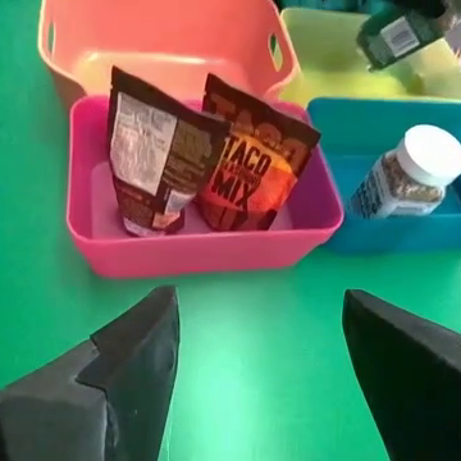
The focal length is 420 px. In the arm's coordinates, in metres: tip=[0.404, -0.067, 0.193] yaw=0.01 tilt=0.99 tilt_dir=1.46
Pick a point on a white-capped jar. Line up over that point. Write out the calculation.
White-capped jar: at (406, 173)
Where the gripper would land: (188, 433)
Offset right in the image ≈ 0.130 m
Offset up in the image ≈ 0.151 m
Image right, in the arm's axes = (cos(yaw), sin(yaw)) = (cos(0.01), sin(0.01)) = (1.000, 0.010)
Image up, in the arm's axes = (-sin(yaw), cos(yaw)) = (-0.010, 1.000)
Move = offset right × image right + offset up × image up = 0.130 × (1.000, 0.010) + 0.151 × (-0.010, 1.000) = (0.128, 0.152) m
Target = tip + move = (0.404, -0.067) + (0.128, 0.152) = (0.532, 0.085) m
Distance to move = √(0.128² + 0.152²) = 0.199 m
Lined up already (within 0.02 m)? 0.199 ≥ 0.02, so no
